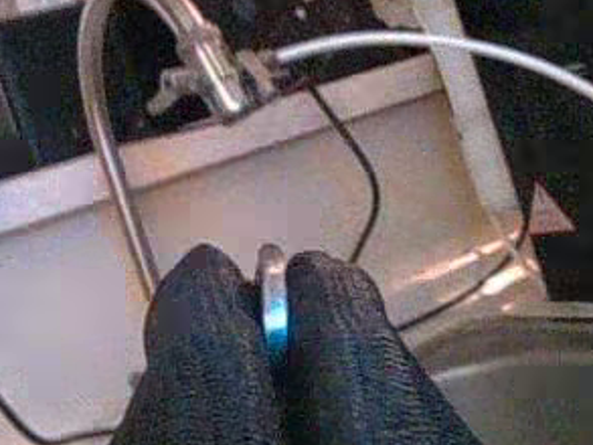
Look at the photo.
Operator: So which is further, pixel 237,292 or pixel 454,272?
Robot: pixel 454,272
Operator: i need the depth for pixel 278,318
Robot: 8.3 centimetres
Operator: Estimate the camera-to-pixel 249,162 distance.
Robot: 70.3 centimetres
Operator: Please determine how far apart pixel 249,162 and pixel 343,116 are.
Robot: 10.2 centimetres
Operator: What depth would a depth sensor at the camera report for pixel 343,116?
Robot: 74.6 centimetres
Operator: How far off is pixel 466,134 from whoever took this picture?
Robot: 71.4 centimetres
